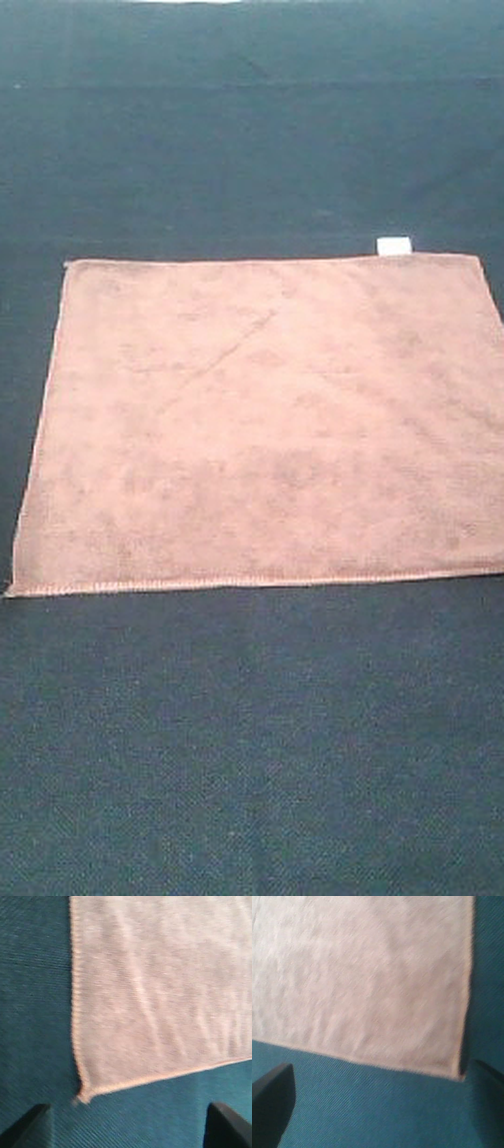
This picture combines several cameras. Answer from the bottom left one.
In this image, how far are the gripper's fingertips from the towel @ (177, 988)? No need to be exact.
Approx. 6 in.
